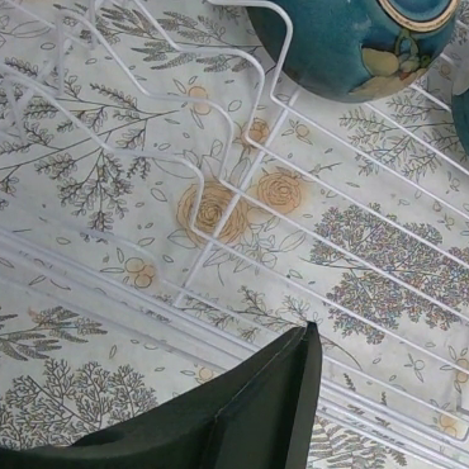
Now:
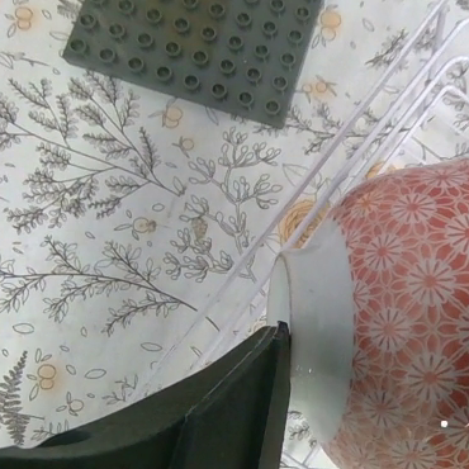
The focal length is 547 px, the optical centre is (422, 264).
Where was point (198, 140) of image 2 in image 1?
out of view
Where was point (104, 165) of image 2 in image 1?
out of view
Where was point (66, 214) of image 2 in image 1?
out of view
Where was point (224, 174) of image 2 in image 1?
out of view
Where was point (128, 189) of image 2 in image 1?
out of view
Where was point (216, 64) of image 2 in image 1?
out of view
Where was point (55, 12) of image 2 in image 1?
out of view
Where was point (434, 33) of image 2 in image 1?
out of view
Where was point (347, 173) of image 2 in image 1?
out of view
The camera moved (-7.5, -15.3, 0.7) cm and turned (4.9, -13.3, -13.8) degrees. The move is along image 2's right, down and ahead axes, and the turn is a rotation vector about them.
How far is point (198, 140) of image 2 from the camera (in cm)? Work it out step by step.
Match in image 1: out of view, so can't triangulate
Depth ≈ 32.5 cm
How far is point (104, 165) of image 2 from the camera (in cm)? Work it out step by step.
Match in image 1: out of view, so can't triangulate
Depth ≈ 31.3 cm
